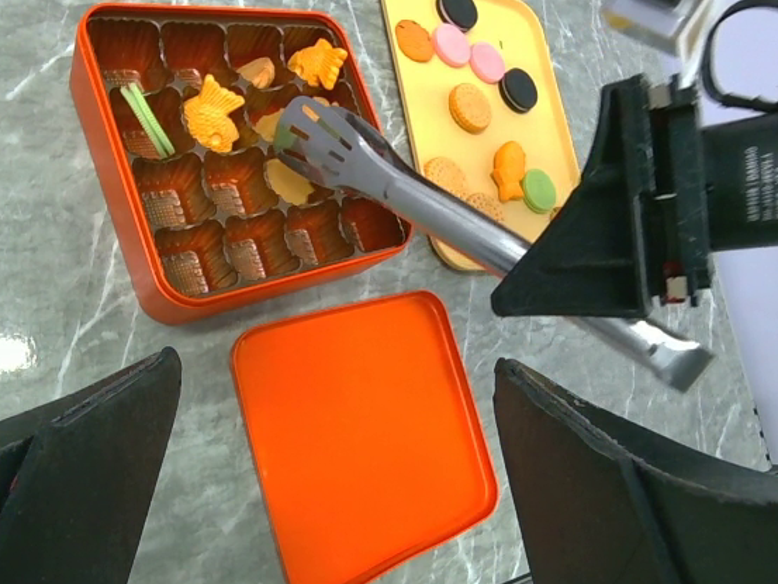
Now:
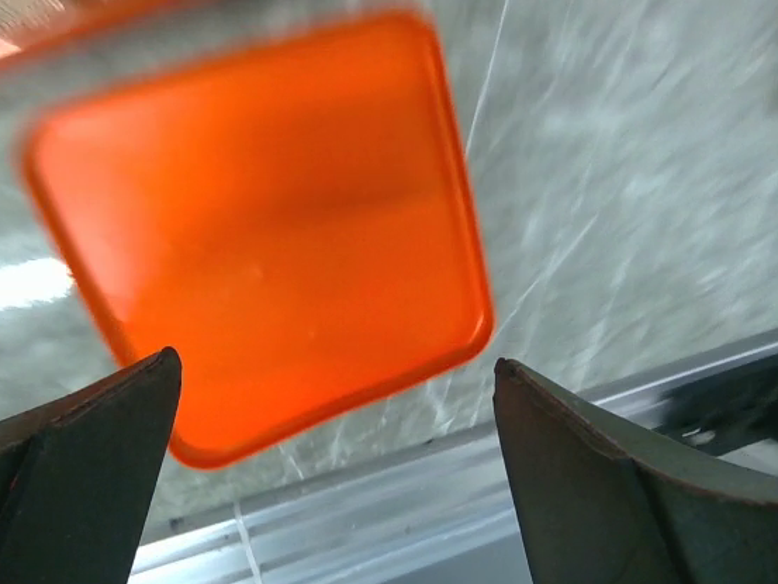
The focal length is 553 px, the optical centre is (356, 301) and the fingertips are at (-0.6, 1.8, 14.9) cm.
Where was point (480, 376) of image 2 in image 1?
[492, 539]
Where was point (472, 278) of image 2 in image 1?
[476, 452]
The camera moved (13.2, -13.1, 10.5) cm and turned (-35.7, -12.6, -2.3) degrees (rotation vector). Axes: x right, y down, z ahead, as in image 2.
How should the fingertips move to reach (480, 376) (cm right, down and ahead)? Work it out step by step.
In image 1: (492, 539)
Lens distortion: small
Without the rotation = (492, 539) rotated by (35.7, 12.6, 2.3) degrees = (617, 190)
Disparity in y = 190 - 376 = -186 px
Pixels from centre = 190 - 301 = -111 px
Depth = (focal length * move down - pixels from centre * move ahead) / disparity = (553 * (-13.1) - (-111) * 10.5) / (-186) = (-7244.3 - (-1165.5)) / (-186) = -6078.8 / (-186) = 32.7 cm
Right of the camera = (x - centre x) * depth / focal length = (480 - 356) * 32.7 / 553 = 7.3 cm
Down from the camera = (y - centre y) * depth / focal length = (376 - 301) * 32.7 / 553 = 4.4 cm
From the fingertips = (right, down, depth) - fingertips = (7.3, 4.4, 32.7) - (-0.6, 1.8, 14.9) = (7.9, 2.6, 17.8) cm
Is that point where the fingertips would close? no
